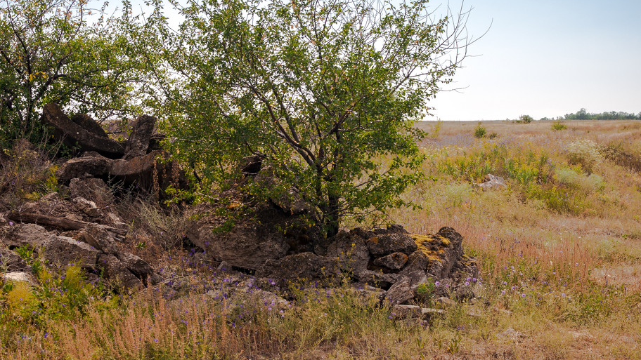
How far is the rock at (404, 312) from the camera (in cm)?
496.5
